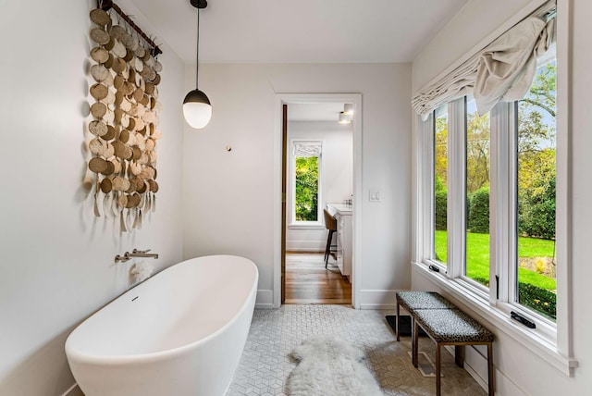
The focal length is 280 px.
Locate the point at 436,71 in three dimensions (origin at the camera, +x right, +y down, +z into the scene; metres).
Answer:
(1.18, -1.07, 2.39)

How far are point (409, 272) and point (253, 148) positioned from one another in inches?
80.6

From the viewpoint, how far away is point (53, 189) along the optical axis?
4.54 ft

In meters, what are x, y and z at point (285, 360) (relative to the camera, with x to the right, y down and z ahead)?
(-0.07, 1.14, 2.00)

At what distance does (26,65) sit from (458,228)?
2.69 metres

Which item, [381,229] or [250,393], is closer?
[250,393]

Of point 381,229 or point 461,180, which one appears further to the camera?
point 381,229

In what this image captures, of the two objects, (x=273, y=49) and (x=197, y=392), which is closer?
(x=197, y=392)

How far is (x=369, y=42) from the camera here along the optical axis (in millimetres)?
2484

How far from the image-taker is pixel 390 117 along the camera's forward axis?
9.50 ft

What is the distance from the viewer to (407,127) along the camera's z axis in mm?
2895

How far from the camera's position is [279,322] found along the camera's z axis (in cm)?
258

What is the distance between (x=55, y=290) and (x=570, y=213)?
240cm

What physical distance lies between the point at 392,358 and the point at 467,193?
1.31 metres

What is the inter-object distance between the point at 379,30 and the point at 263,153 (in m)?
1.49

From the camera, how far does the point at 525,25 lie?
56.2 inches

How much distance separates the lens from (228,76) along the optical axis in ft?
9.50

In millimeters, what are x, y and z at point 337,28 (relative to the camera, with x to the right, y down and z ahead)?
(329, -1358, 2266)

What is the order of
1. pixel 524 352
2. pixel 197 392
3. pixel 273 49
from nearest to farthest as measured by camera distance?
pixel 197 392 → pixel 524 352 → pixel 273 49

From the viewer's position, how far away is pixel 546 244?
1436mm

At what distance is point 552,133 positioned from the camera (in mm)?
1400

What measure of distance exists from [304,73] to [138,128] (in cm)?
170

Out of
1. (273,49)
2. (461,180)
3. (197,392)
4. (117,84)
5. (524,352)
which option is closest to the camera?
(197,392)
